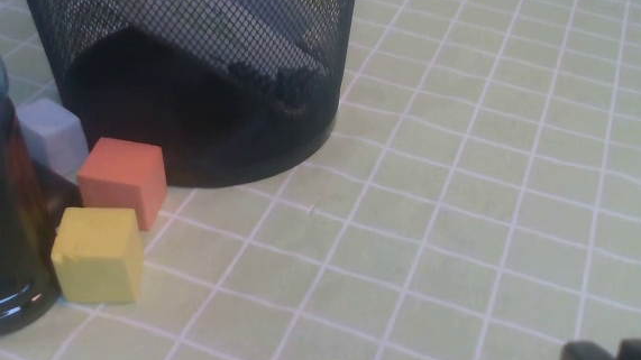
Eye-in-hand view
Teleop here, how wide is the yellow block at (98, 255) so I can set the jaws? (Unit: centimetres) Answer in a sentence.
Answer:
From the image, the width of the yellow block at (98, 255) is estimated at 4.6 centimetres.
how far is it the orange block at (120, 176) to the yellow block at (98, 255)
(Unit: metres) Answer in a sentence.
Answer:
The segment joining the orange block at (120, 176) and the yellow block at (98, 255) has a length of 0.060 metres.
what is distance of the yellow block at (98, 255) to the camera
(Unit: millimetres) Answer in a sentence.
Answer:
The yellow block at (98, 255) is at a depth of 342 millimetres.
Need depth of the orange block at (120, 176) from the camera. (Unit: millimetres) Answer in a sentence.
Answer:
The orange block at (120, 176) appears at a camera distance of 381 millimetres.
